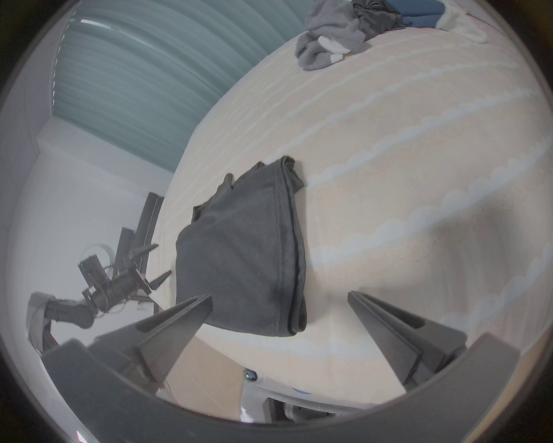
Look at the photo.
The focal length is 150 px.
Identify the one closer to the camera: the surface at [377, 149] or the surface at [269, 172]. The surface at [377, 149].
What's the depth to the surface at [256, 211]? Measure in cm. 17 cm.
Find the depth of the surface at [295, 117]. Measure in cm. 21 cm.
